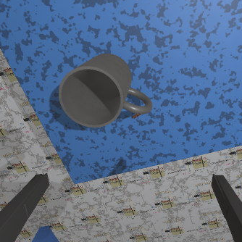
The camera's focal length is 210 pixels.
**What is the full left/right, up/down, forward/back move of the jaws toward the mug?
[A] left by 0.062 metres, then up by 0.004 metres, then forward by 0.198 metres
[B] right by 0.062 metres, then up by 0.004 metres, then forward by 0.198 metres**
A

